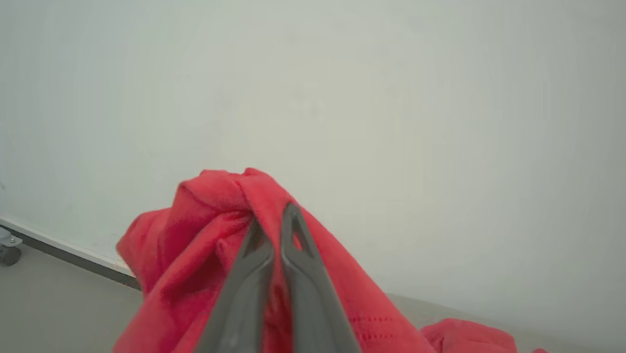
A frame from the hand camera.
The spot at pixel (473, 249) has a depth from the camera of 0.605 m.
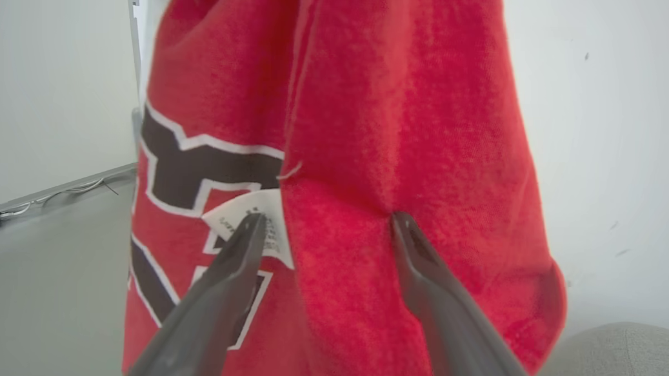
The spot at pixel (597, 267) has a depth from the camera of 0.481 m.
